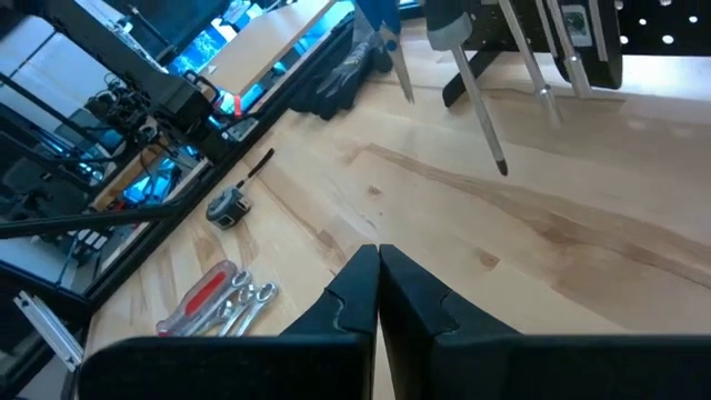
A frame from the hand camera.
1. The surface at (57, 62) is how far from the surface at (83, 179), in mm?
Best guess: 2462 millimeters.
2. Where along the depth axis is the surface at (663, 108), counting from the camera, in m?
It's about 0.234 meters away.
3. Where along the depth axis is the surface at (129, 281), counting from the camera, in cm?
Somewhere near 60.8 centimeters.
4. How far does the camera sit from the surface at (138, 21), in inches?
Maybe 118.9 inches.
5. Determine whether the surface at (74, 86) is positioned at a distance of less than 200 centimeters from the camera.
No.
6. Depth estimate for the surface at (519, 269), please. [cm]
Maybe 22.6 centimeters.
